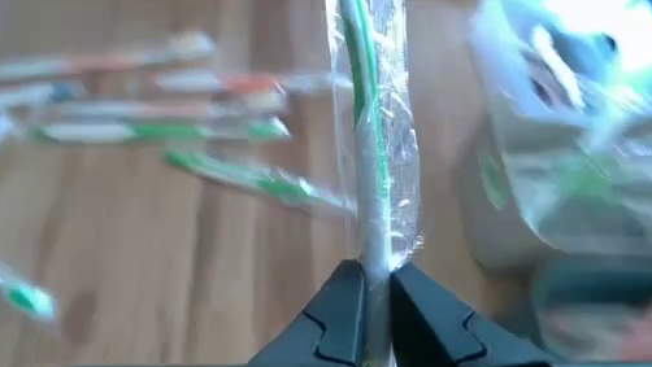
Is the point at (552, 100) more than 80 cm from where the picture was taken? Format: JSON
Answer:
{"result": false}
